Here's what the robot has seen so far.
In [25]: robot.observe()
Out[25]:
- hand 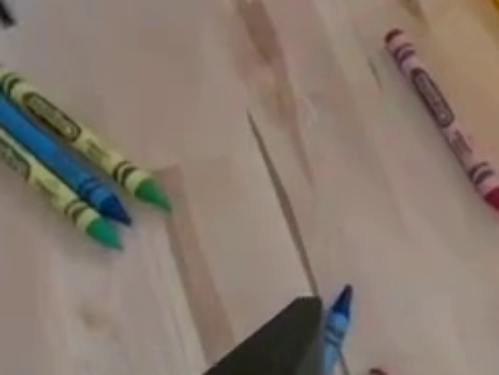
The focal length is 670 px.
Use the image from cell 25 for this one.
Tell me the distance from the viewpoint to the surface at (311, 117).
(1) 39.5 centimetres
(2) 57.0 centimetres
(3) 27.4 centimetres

3

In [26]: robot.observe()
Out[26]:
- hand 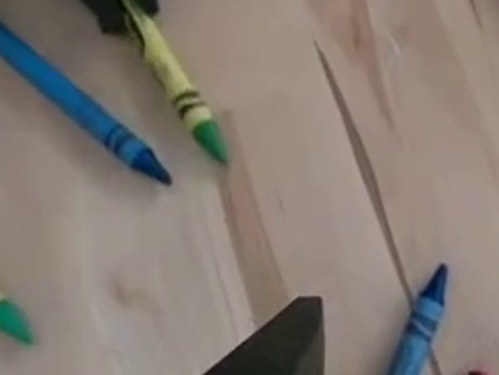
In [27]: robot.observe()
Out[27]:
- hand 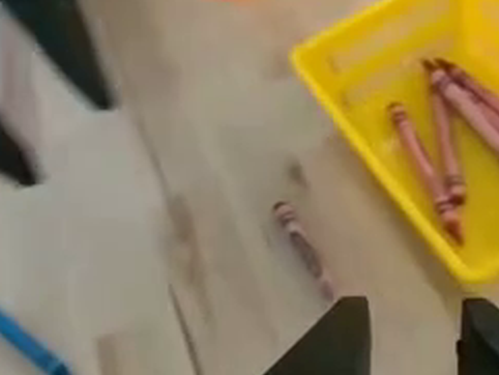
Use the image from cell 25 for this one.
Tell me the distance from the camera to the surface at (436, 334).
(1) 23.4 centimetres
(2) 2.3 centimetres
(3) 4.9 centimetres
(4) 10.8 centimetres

1

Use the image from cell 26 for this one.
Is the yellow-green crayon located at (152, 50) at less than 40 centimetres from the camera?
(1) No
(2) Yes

2

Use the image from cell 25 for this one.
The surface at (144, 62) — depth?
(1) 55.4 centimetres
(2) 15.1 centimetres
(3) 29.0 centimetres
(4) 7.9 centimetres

3

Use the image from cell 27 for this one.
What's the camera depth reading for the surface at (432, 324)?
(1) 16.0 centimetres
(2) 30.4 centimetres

2

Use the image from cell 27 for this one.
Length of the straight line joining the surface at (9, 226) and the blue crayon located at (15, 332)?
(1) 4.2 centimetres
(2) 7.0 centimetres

2

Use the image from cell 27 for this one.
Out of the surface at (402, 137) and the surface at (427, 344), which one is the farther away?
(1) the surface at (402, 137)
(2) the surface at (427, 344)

1

